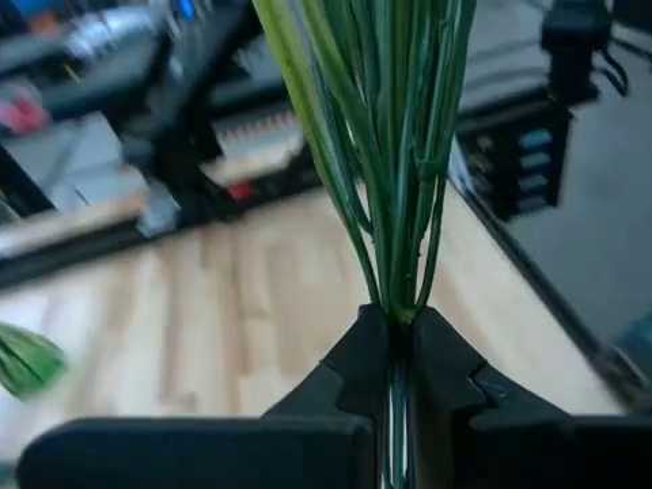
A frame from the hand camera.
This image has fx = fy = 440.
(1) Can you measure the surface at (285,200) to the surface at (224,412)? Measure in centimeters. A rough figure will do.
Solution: 33 cm.
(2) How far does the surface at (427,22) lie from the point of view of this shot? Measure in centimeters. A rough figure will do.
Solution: 9 cm.
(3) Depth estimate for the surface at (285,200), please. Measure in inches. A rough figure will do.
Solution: 26 in.
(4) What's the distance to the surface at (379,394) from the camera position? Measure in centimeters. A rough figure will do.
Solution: 7 cm.
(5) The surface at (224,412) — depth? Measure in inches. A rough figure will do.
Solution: 17 in.
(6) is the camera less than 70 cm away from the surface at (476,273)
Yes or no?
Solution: Yes.
